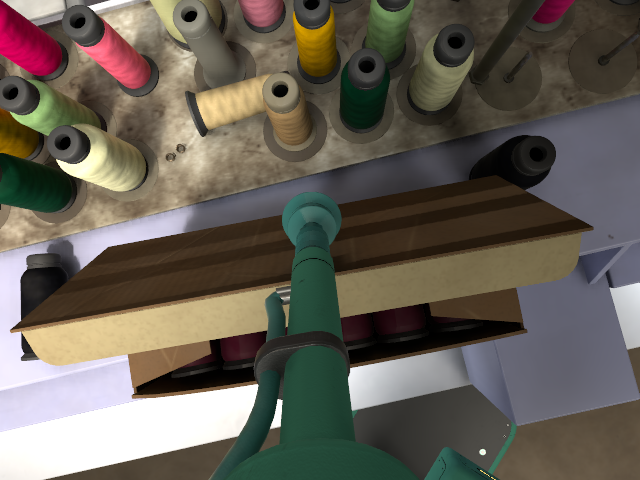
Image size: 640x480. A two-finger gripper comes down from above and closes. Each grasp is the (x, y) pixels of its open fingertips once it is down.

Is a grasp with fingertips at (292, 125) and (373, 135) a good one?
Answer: No

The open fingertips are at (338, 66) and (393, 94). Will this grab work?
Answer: Yes

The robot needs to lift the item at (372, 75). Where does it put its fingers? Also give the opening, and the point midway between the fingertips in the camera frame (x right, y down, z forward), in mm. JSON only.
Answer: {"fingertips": [[328, 82], [400, 88]], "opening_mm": 66, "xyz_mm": [41, -141, 381]}

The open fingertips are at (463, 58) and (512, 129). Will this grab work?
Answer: No

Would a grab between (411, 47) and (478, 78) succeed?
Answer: Yes

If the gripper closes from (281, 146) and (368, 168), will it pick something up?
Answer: No

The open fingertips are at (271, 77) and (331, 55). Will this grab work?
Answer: No

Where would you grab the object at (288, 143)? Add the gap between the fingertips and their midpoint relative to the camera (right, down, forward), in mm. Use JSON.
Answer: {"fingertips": [[256, 118], [316, 95]], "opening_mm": 59, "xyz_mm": [-31, -122, 384]}

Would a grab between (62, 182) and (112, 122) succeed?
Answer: Yes

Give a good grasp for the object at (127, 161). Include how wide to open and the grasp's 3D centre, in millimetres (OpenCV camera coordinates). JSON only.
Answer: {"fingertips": [[74, 188], [106, 118]], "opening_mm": 72, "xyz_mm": [-216, -81, 392]}

